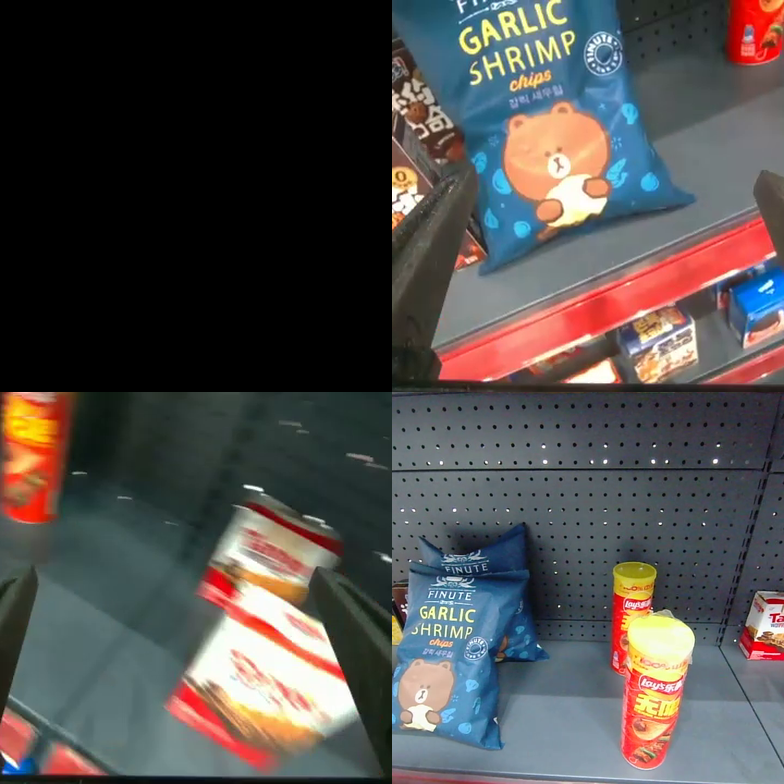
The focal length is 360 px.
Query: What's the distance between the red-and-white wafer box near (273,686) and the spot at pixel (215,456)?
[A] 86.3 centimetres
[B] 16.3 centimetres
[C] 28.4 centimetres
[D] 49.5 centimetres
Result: [C]
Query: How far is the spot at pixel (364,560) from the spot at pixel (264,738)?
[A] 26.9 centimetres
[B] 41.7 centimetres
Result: [A]
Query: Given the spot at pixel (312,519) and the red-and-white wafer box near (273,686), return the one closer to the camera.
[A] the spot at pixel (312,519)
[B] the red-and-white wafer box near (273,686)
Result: [B]
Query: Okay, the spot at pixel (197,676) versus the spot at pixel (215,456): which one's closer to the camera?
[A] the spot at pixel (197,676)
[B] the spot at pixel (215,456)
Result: [A]
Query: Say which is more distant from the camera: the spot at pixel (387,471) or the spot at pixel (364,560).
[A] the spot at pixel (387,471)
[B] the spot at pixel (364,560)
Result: [B]
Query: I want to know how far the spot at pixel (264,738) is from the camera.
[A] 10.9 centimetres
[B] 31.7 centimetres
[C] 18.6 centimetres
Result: [B]
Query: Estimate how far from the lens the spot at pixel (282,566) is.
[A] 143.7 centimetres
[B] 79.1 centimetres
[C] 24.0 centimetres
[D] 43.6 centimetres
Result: [D]
